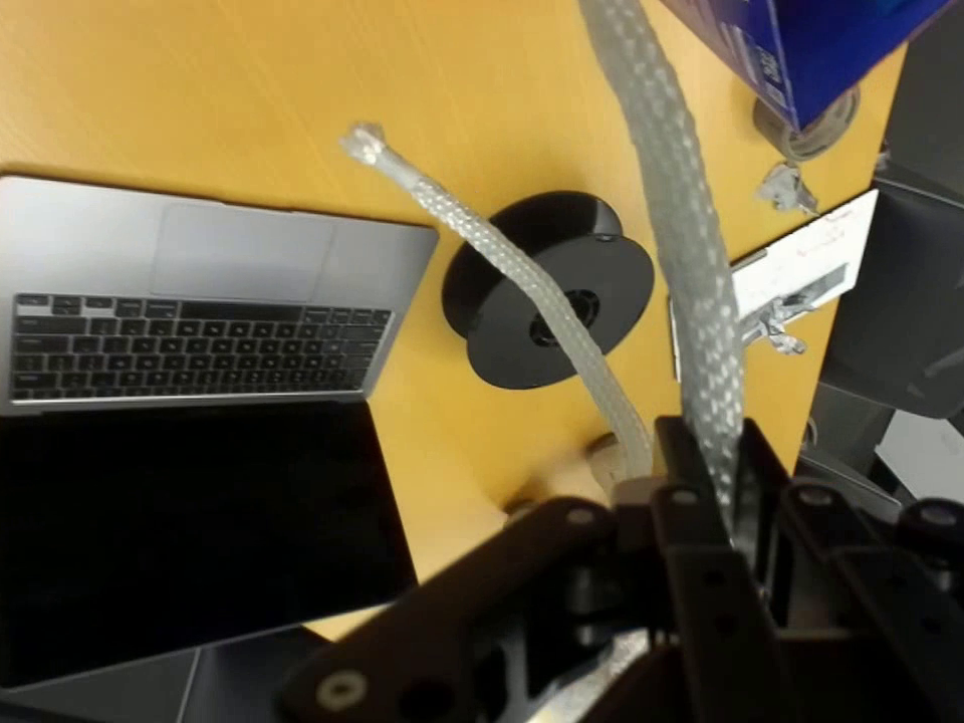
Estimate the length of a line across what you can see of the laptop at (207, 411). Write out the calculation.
True size ≈ 32.1 cm
Edge pixels: (199, 644), (215, 202)
Apparent size = √((215 - 199)² + (644 - 202)²) = 442 px
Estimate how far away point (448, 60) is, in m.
0.527
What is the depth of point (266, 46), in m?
0.463
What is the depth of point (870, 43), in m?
0.394
